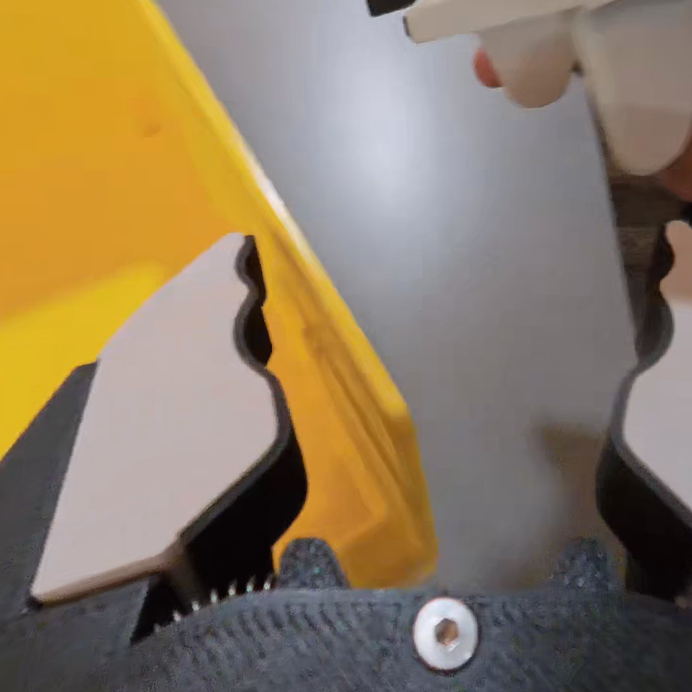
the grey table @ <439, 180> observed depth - 27.3 cm
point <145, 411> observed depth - 8.7 cm
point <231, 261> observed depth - 11.6 cm
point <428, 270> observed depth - 24.7 cm
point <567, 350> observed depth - 21.5 cm
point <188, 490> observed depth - 7.6 cm
